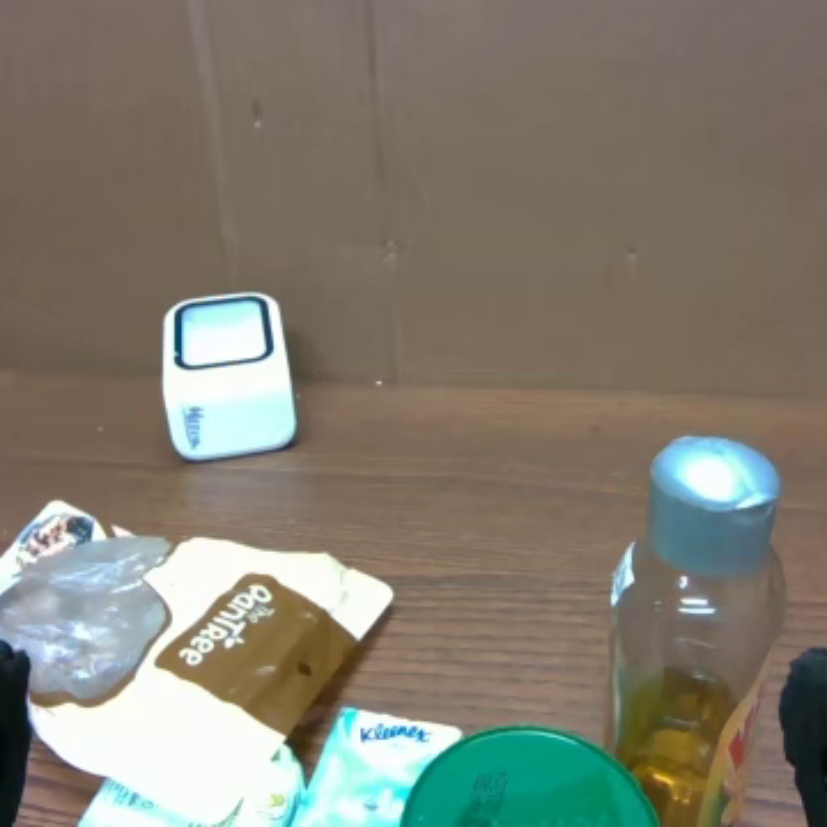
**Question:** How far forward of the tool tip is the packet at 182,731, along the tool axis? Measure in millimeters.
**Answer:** Approx. 125 millimeters.

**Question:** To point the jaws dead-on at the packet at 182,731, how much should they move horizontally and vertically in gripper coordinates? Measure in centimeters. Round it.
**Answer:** Left 9 centimeters, down 15 centimeters.

